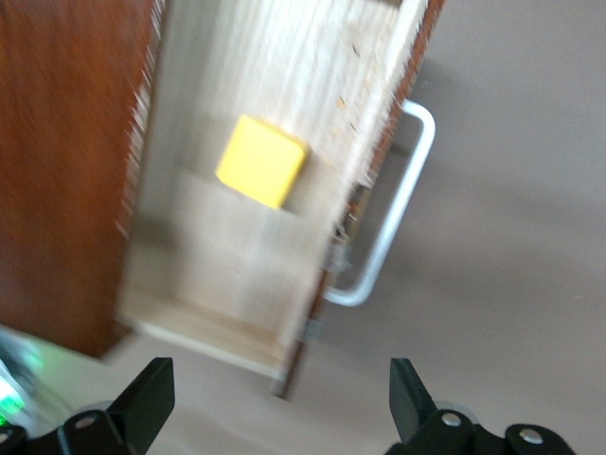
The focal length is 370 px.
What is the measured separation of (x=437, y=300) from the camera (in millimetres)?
447

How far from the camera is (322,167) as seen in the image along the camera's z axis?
12.15 inches

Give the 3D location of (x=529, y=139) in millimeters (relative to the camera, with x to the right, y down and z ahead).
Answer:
(236, -97, 383)

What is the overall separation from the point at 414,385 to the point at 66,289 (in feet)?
0.831

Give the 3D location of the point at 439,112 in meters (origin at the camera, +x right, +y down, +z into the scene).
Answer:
(0.143, -0.127, 0.389)

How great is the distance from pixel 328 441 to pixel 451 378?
0.200 meters

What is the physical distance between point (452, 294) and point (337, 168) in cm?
23.9

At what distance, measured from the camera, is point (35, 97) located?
227mm

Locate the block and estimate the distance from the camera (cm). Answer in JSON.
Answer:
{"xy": [260, 161], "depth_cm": 26.1}

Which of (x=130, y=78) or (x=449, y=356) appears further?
(x=449, y=356)

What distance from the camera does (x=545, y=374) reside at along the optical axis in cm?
45.3

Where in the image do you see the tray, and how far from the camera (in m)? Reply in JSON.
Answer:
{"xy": [237, 274], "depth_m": 0.344}

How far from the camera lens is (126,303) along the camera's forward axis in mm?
311

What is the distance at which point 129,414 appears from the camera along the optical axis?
115mm

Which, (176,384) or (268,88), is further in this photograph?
(176,384)

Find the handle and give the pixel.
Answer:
[393, 218]

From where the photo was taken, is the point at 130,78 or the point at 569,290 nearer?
the point at 130,78

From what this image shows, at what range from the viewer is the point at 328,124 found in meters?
0.298

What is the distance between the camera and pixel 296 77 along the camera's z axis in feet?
0.952

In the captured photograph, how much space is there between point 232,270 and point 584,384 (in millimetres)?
452
